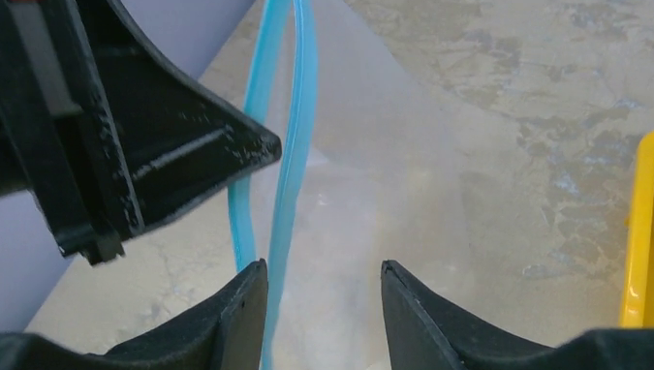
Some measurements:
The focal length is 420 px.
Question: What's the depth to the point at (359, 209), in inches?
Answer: approx. 17.0 in

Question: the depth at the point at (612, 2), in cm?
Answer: approx. 45.9 cm

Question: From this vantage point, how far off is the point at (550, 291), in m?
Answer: approx. 0.346 m

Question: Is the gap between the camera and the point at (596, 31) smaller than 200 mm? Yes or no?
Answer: no

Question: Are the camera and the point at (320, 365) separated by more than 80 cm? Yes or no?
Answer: no

